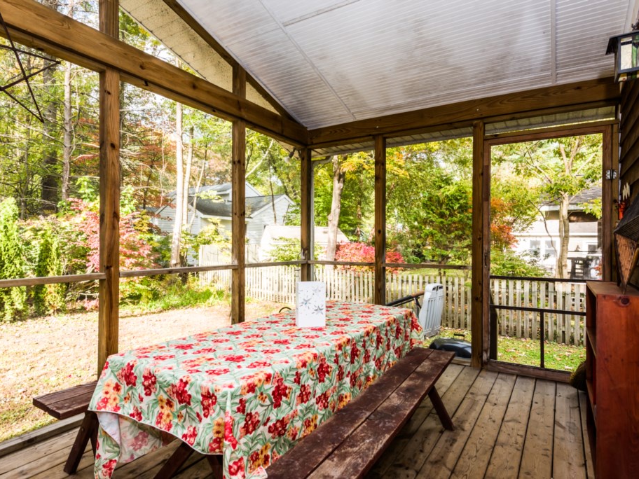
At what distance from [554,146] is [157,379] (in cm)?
358

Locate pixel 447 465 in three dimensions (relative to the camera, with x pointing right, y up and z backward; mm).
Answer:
(676, -1195, -2082)

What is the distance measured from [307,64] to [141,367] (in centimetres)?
294

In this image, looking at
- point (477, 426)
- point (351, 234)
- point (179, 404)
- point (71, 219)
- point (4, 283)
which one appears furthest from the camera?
point (351, 234)

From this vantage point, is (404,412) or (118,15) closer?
(404,412)

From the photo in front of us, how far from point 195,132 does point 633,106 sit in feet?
12.5

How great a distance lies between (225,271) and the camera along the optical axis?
4.06 m

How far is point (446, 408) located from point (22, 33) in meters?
3.51

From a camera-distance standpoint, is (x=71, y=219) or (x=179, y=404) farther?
(x=71, y=219)

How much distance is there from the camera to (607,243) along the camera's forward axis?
3.24 meters

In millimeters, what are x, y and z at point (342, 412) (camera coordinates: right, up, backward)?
(102, -776, -1768)

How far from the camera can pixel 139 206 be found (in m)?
3.72

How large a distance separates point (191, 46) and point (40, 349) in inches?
112

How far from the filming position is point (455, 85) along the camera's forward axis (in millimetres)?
3544

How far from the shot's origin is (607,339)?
1.80 meters

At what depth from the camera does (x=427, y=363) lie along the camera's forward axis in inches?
98.8

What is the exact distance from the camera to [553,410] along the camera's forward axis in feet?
9.14

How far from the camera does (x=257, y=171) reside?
4338 mm

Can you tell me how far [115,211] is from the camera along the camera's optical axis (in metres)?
2.58

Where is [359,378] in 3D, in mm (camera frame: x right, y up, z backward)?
(212, -746, -2110)

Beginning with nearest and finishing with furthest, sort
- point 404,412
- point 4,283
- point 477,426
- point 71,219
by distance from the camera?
1. point 404,412
2. point 4,283
3. point 477,426
4. point 71,219

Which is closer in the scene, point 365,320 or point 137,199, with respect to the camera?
point 365,320

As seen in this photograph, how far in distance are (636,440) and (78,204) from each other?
387cm
